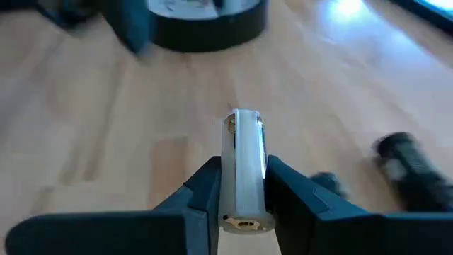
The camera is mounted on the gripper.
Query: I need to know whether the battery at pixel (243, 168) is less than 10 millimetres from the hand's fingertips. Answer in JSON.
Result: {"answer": false}
